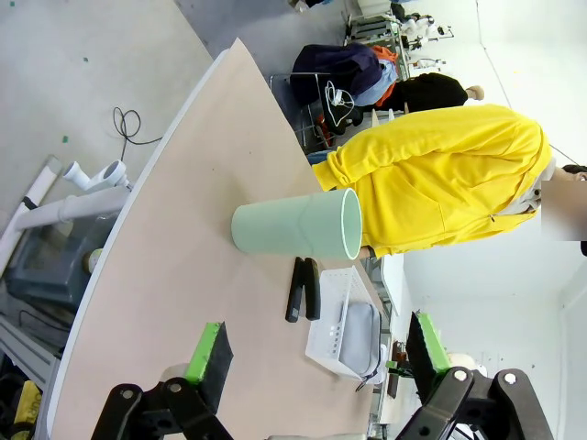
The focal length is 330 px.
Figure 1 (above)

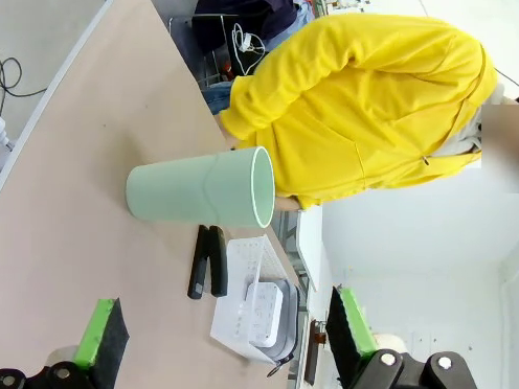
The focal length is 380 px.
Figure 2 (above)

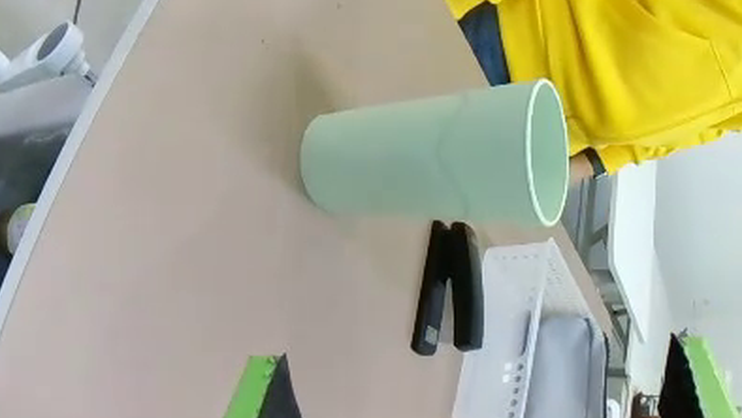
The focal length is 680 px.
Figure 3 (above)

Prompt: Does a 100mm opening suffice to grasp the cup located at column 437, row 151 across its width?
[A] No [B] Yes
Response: B

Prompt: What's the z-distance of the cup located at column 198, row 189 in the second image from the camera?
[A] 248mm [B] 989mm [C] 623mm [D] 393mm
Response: D

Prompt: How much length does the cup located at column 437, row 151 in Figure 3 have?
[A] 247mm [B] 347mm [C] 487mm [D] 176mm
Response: D

